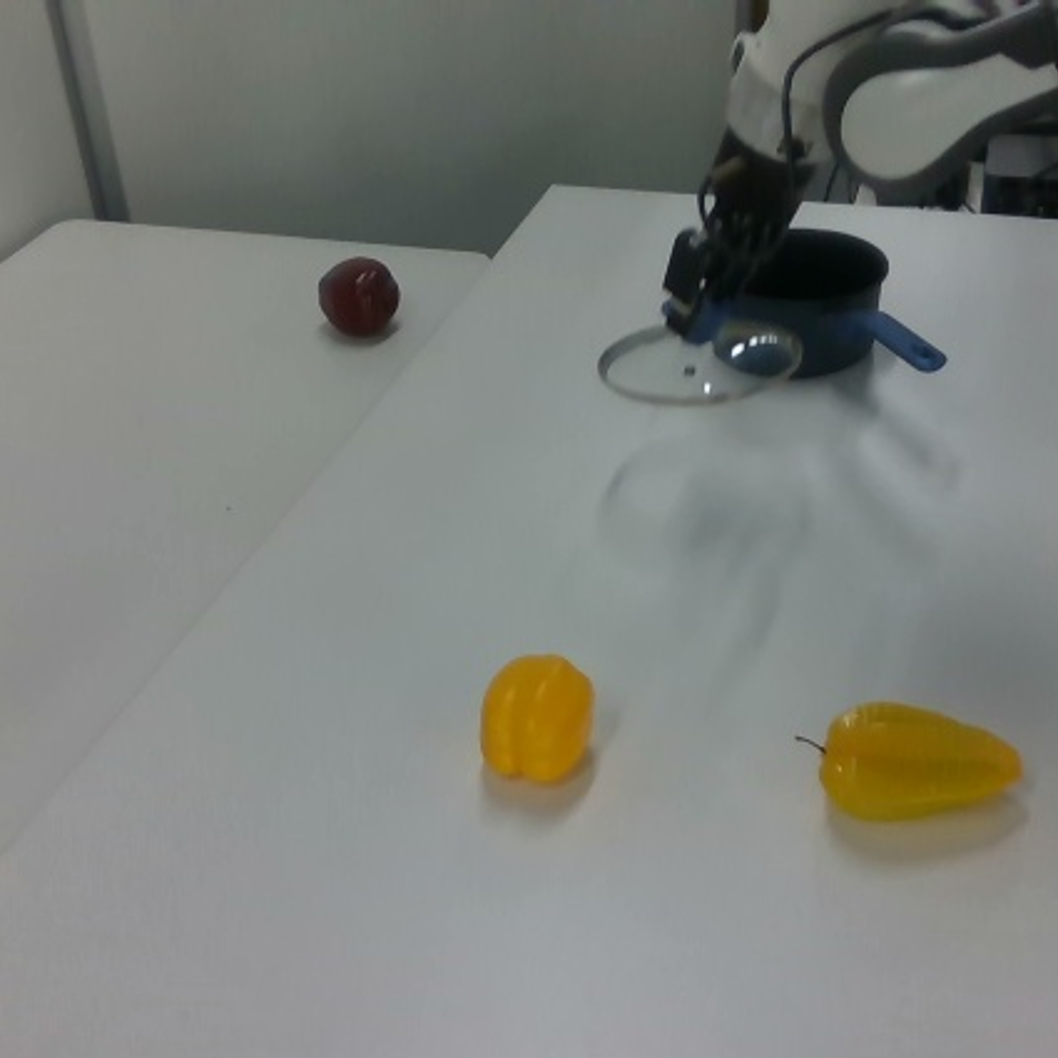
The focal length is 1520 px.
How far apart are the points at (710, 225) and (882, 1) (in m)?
0.205
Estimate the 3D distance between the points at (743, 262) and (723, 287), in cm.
3.1
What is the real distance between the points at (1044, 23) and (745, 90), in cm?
24.2
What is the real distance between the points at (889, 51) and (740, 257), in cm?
31.1
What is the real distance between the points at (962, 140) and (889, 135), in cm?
4.5
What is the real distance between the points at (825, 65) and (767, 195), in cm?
11.0
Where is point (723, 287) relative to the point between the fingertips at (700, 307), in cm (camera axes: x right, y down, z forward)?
2.0, -1.9, 1.0
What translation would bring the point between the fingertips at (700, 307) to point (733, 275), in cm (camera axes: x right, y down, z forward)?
2.6, -2.6, -0.3
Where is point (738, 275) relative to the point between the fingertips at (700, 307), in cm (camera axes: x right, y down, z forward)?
3.0, -2.6, -0.7
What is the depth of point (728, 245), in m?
1.188
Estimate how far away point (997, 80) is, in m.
0.926
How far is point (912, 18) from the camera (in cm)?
96.9
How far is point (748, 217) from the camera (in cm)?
117.9
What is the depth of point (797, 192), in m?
1.147
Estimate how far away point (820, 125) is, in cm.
108.8
